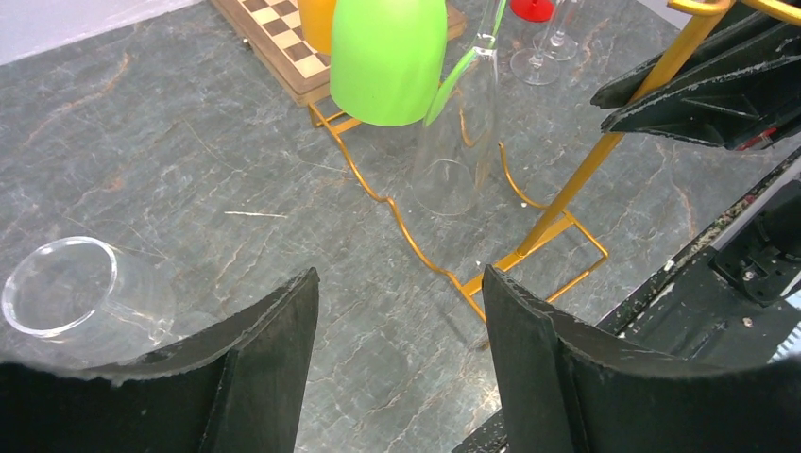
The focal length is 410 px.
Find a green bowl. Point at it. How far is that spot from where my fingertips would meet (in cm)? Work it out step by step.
Where the fingertips would meet: pixel (401, 278), depth ≈ 14.9 cm
Green bowl: pixel (390, 32), depth ≈ 24.5 cm
Forward = object depth − fingertip depth = 24.5 − 14.9 = 9.6 cm
Right of the fingertips ≈ -0.8 cm
Down from the fingertips ≈ -13.6 cm
Distance = √(forward² + right² + down²) = √(9.6² + (-0.8)² + (-13.6)²) = 16.7 cm
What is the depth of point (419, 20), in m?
0.245
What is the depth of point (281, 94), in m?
0.544
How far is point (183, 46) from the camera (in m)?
0.576
